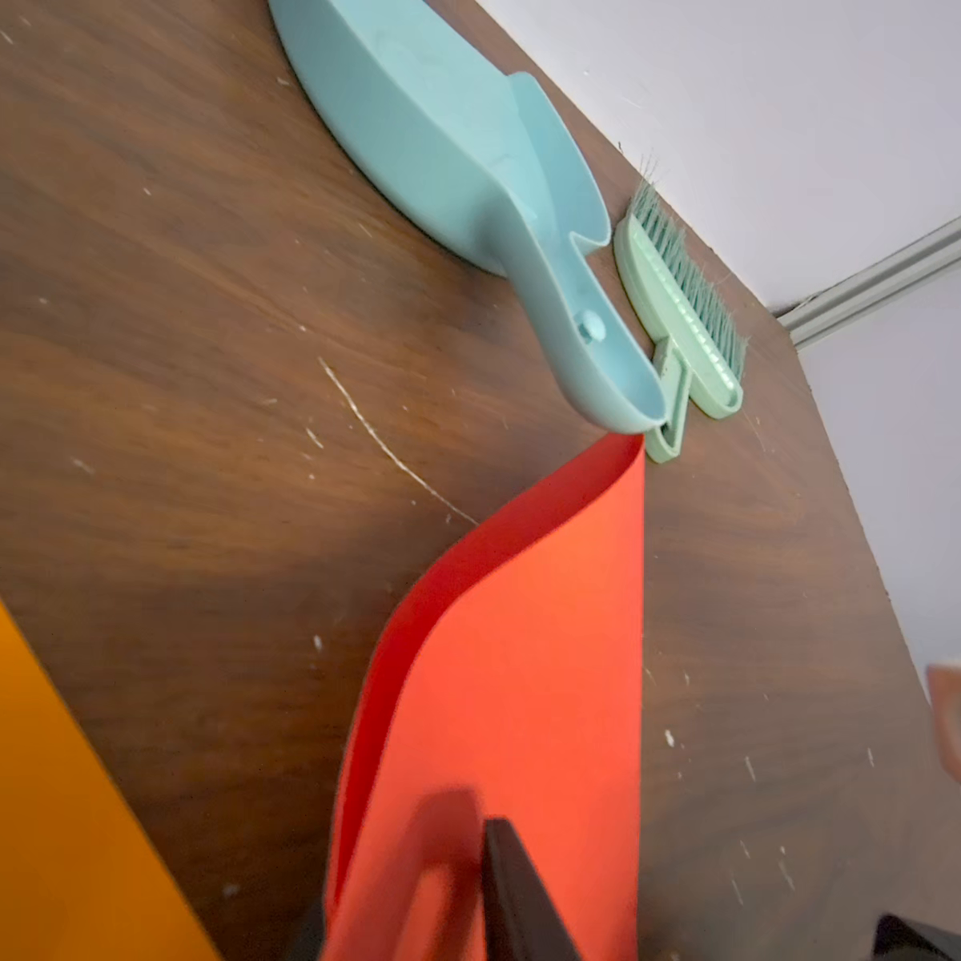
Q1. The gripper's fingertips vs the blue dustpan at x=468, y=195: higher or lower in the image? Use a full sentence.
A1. The gripper's fingertips are lower in the image.

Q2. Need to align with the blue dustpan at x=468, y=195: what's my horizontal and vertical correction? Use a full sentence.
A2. Lining up the fingers on the blue dustpan at x=468, y=195 means moving them 0.5 in right and 3.8 in up.

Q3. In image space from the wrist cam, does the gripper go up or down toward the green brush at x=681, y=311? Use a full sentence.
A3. Per the wrist feed, pointing the jaws at the green brush at x=681, y=311 needs a move up.

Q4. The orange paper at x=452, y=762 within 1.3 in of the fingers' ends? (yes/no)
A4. yes

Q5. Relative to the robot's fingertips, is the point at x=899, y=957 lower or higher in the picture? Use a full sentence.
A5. In the picture, the point at x=899, y=957 appears lower than the robot's fingertips.

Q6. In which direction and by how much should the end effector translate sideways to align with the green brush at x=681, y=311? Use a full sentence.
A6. Compared with the fingertips, the green brush at x=681, y=311 sits off to the side by 5.5 in right.

